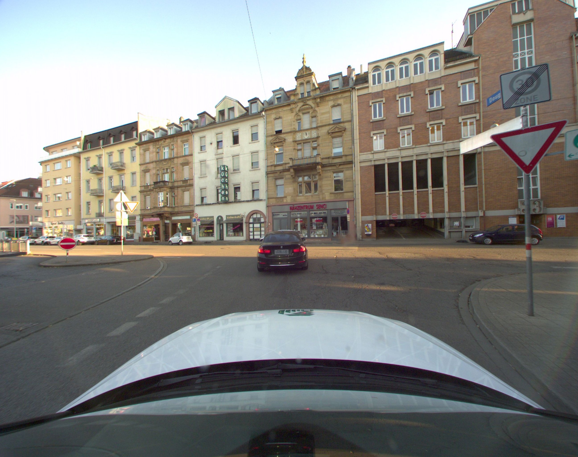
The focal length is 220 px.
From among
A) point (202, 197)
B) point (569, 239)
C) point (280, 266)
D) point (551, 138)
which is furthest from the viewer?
point (202, 197)

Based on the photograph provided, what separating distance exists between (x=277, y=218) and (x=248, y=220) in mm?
4137

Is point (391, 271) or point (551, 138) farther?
point (391, 271)

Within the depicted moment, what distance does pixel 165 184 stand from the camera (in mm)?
32269

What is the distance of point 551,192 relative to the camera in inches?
716

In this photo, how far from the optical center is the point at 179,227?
3296 centimetres

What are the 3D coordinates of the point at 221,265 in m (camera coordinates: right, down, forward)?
(-3.12, 1.64, 9.37)

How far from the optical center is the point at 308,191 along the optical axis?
3130 centimetres

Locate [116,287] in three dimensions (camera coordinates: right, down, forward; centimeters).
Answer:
(-524, 176, 643)

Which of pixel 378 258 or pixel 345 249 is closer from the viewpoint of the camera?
pixel 378 258

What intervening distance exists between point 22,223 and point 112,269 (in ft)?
248

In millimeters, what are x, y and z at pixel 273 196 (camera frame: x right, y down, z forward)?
(-2479, -3844, 27006)

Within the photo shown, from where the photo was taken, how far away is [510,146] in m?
3.53

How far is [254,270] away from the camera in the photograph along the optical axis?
7.78m

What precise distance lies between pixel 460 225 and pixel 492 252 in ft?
37.9

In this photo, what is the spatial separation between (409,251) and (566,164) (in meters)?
18.3

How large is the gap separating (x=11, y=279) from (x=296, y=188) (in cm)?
2187

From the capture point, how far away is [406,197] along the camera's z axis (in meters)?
22.1

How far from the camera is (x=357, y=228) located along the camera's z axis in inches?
925

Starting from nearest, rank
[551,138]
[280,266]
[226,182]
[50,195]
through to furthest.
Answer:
[551,138] → [280,266] → [226,182] → [50,195]

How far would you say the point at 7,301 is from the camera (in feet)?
17.1

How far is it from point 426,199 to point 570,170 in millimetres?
10438

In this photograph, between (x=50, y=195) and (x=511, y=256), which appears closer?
(x=511, y=256)
